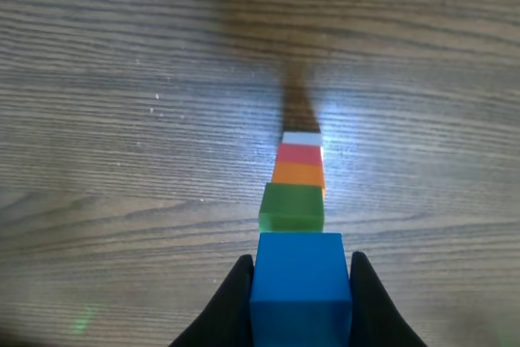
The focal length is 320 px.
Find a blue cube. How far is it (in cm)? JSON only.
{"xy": [301, 297], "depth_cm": 7.6}
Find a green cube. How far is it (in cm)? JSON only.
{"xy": [293, 205], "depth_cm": 13.2}
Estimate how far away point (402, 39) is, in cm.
18.8
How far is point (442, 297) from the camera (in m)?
0.281
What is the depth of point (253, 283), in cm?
7.9
